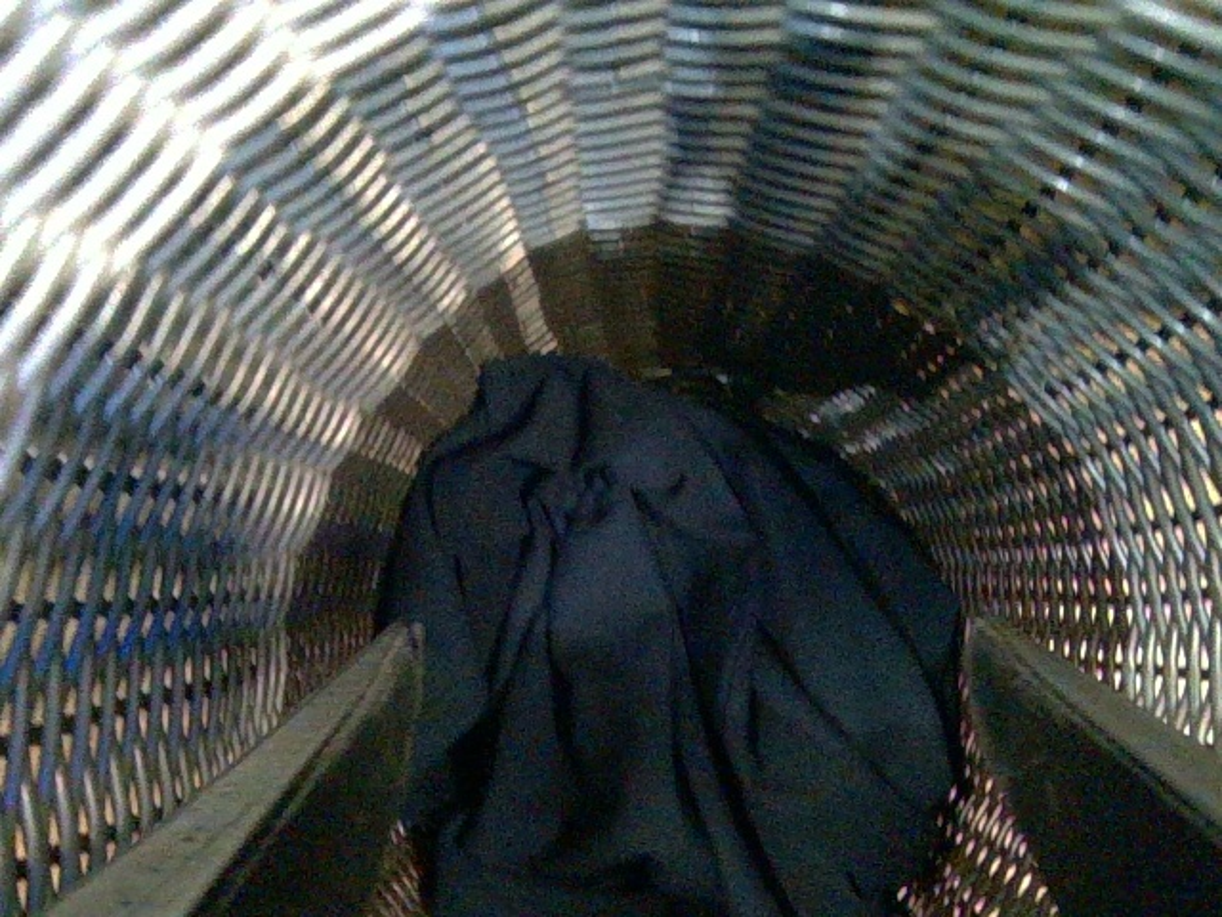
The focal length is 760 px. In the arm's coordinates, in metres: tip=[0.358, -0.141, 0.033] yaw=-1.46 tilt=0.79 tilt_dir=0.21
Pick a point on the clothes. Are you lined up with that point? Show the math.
Clothes: at (669, 669)
Spot straight below the gripper: (678, 661)
Gap right in the picture ≈ -0.003 m
Gap up in the picture ≈ -0.004 m
Picture right, in the arm's axes = (cos(yaw), sin(yaw)) = (cos(-1.46), sin(-1.46)) = (0.111, -0.994)
Picture up, in the arm's axes = (-sin(yaw), cos(yaw)) = (0.994, 0.111)
Move = gap right × picture right + gap up × picture up = -0.003 × (0.111, -0.994) + (-0.004) × (0.994, 0.111) = (-0.004, 0.003) m
Target = tip + move = (0.358, -0.141) + (-0.004, 0.003) = (0.354, -0.138) m
Length of the move = √((-0.004)² + 0.003²) = 0.005 m
Lined up (within 0.02 m)? 0.005 < 0.02, so yes
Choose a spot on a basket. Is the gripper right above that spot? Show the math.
Basket: at (231, 287)
Spot straight below the gripper: (678, 661)
Gap right in the picture ≈ -0.129 m
Gap up in the picture ≈ 0.102 m
Picture right, in the arm's axes = (cos(yaw), sin(yaw)) = (cos(-1.46), sin(-1.46)) = (0.111, -0.994)
Picture up, in the arm's axes = (-sin(yaw), cos(yaw)) = (0.994, 0.111)
Move = gap right × picture right + gap up × picture up = -0.129 × (0.111, -0.994) + 0.102 × (0.994, 0.111) = (0.087, 0.140) m
Target = tip + move = (0.358, -0.141) + (0.087, 0.140) = (0.445, -0.001) m
Length of the move = √(0.087² + 0.140²) = 0.165 m
Lined up (within 0.02 m)? 0.165 ≥ 0.02, so no
